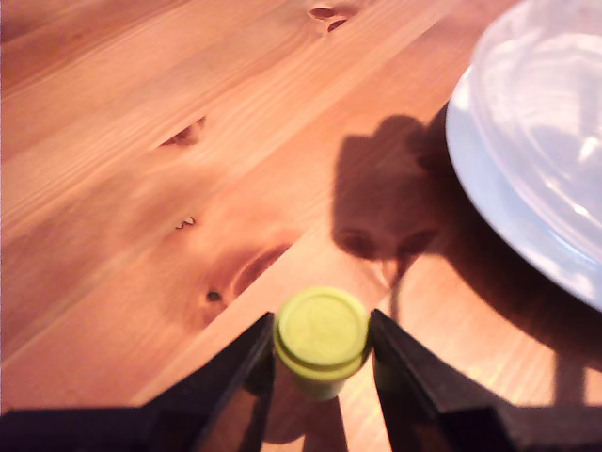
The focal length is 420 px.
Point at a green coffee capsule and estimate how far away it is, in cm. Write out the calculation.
Position in the image: (320, 340)
Endpoints: (295, 295), (351, 375)
Apparent size = √((351 - 295)² + (375 - 295)²) = 98 px
True size ≈ 2.8 cm
Depth = focal length × true size / apparent size = 420 × 2.8 / 98 = 12.0 cm
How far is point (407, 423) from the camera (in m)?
0.094
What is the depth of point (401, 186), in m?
0.218
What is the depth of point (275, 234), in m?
0.199
